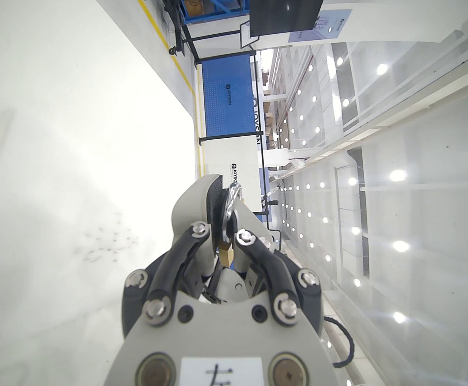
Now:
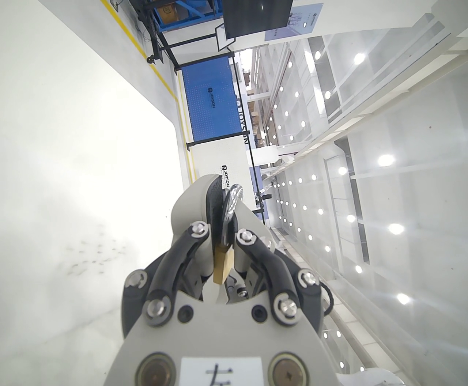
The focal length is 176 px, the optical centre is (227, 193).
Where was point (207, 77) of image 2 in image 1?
[226, 73]
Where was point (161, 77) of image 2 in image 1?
[181, 69]
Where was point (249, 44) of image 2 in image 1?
[272, 44]
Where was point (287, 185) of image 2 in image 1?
[294, 190]
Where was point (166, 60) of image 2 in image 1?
[187, 53]
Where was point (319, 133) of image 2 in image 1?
[333, 140]
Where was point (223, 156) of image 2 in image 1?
[233, 154]
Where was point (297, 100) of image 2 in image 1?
[314, 105]
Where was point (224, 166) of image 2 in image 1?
[234, 165]
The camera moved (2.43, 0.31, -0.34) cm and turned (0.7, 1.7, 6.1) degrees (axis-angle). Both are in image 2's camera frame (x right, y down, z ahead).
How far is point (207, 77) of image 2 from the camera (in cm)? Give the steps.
Same point in image 1: (226, 73)
Lens distortion: small
Corrected for the turn = (226, 73) rotated by (-0.7, -1.7, -6.1) degrees = (208, 77)
Disparity in x = 208 - 207 = 1 px, too small to triangulate
Estimated depth ≈ 314.6 cm
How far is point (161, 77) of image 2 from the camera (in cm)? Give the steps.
Same point in image 1: (181, 69)
Lens distortion: small
Corrected for the turn = (181, 69) rotated by (-0.7, -1.7, -6.1) degrees = (163, 77)
Disparity in x = 163 - 161 = 2 px, too small to triangulate
Estimated depth ≈ 246.5 cm
